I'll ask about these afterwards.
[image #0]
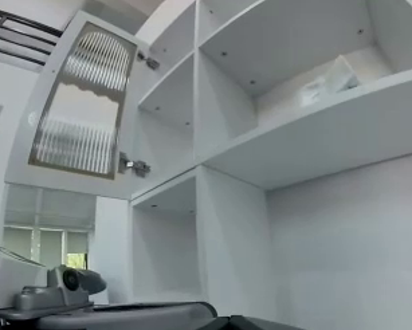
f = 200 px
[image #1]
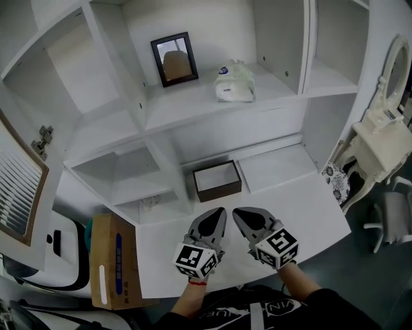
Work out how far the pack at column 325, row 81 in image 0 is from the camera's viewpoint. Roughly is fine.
26 cm
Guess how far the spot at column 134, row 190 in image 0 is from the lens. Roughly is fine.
55 cm
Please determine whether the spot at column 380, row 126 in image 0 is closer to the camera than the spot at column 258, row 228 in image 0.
Yes
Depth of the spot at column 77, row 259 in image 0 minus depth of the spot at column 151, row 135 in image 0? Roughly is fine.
493 cm
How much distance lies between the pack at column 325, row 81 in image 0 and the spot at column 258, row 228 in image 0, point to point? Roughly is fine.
32 cm
